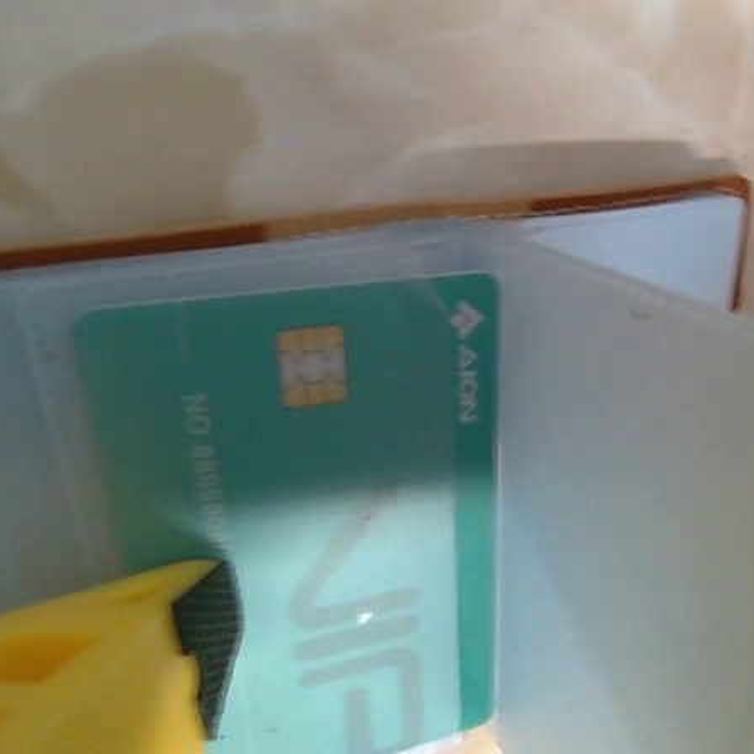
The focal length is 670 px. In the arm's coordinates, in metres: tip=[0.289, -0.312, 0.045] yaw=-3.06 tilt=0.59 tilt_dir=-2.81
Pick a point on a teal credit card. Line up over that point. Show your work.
Teal credit card: at (297, 435)
Going straight down, the gripper lands at: (427, 552)
Gap right in the image: about -0.018 m
Gap up in the image: about 0.024 m
Image right, in the arm's axes = (cos(yaw), sin(yaw)) = (cos(-3.06), sin(-3.06)) = (-0.997, -0.082)
Image up, in the arm's axes = (-sin(yaw), cos(yaw)) = (0.082, -0.997)
Move = gap right * image right + gap up * image up = -0.018 * (-0.997, -0.082) + 0.024 * (0.082, -0.997) = (0.020, -0.022) m
New position = tip + move = (0.289, -0.312) + (0.020, -0.022) = (0.309, -0.334) m
Distance to move = sqrt(0.020^2 + (-0.022)^2) = 0.030 m
Lined up to begin with (within 0.02 m)? 0.030 >= 0.02, so no
